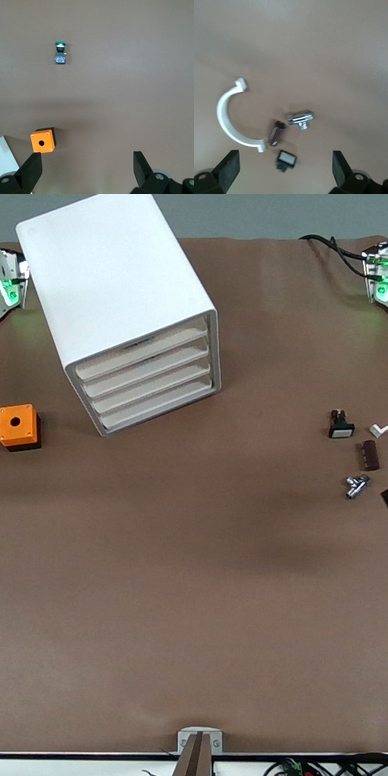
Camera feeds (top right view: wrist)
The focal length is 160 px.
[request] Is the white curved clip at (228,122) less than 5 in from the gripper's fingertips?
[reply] nope
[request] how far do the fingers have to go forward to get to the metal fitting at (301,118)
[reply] About 20.2 cm.
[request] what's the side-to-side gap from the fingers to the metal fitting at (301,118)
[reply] Just about 2.2 cm right.
